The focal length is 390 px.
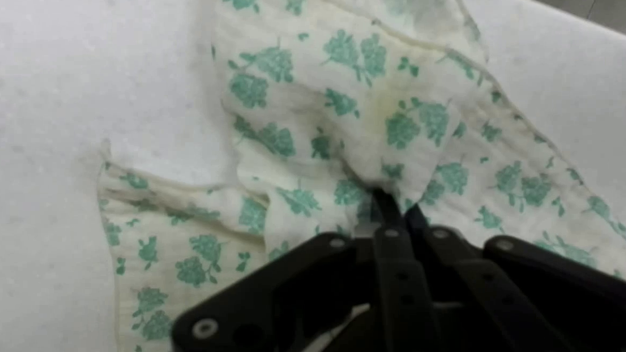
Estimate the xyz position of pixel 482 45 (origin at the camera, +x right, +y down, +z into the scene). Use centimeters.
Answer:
(6.7, -5.1, 15.2)

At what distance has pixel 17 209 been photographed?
0.563 ft

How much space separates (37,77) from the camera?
0.159 m

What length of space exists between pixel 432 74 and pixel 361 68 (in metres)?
0.027

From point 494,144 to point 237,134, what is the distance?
10.8cm

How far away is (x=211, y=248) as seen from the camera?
0.177 m

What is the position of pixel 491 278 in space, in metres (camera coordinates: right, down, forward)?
(0.044, 0.026, 0.097)

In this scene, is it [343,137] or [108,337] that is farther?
[108,337]

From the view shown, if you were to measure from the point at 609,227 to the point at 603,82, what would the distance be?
0.065m

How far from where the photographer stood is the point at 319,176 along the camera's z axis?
0.536 feet

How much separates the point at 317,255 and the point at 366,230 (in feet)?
0.178

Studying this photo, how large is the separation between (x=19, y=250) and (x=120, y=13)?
4.40 inches

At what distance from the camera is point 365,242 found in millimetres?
131

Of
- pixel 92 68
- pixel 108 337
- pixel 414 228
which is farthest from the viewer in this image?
pixel 108 337

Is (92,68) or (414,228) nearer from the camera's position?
(414,228)

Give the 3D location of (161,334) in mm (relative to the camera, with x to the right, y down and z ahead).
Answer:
(-68, 71, 179)

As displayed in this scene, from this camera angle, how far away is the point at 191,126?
16.5cm

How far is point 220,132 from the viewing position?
0.544ft

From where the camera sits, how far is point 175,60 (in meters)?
0.159

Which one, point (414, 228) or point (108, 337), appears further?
point (108, 337)

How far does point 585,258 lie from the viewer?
17.7cm

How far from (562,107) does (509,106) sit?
0.026 metres

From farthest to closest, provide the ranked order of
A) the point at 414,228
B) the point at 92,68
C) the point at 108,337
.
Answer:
the point at 108,337 → the point at 92,68 → the point at 414,228
